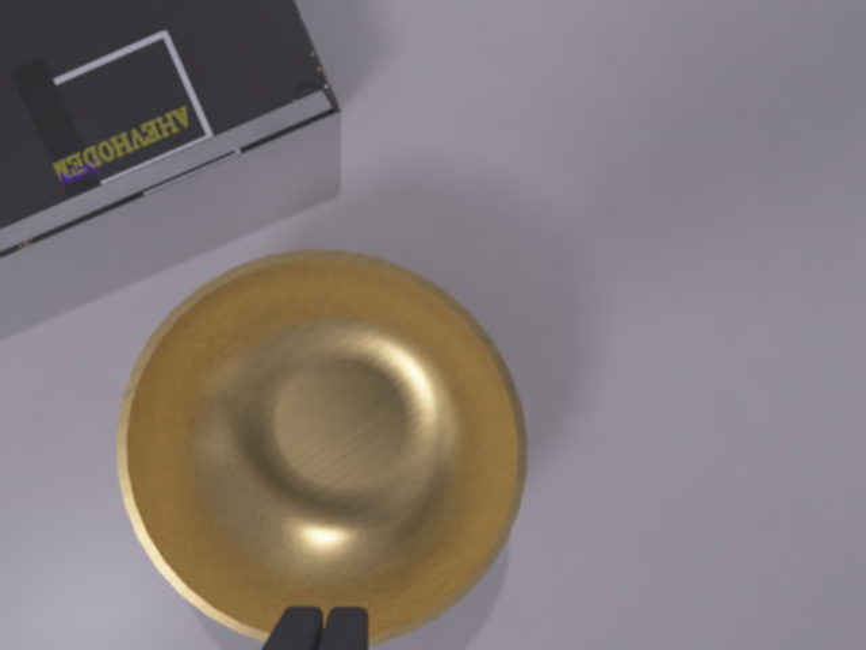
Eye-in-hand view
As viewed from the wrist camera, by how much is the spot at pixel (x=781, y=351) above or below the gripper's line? 4.5 centimetres up.
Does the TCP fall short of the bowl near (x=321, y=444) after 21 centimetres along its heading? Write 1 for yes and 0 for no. 0
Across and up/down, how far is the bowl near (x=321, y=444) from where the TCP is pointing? 1.9 centimetres left and 1.1 centimetres up should do it.
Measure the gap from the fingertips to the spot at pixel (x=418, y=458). 10.0 centimetres.
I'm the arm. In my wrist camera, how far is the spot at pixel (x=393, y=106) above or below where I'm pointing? Go 13.2 centimetres up.
